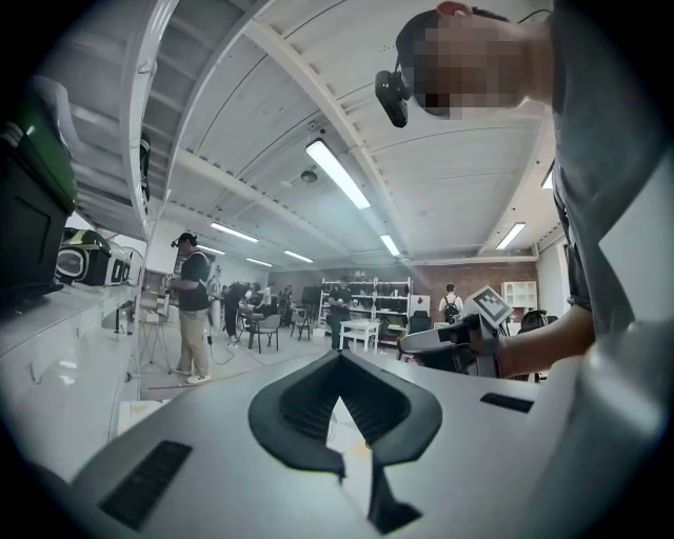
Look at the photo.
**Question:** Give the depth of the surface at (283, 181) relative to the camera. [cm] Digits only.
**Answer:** 190.3

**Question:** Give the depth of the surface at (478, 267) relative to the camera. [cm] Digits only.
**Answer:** 356.8

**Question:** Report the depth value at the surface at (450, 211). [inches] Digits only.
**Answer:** 96.9

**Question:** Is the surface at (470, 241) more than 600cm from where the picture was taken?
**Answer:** No

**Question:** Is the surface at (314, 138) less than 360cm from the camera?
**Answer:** Yes

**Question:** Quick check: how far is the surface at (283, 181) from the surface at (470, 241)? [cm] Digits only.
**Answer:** 442.7

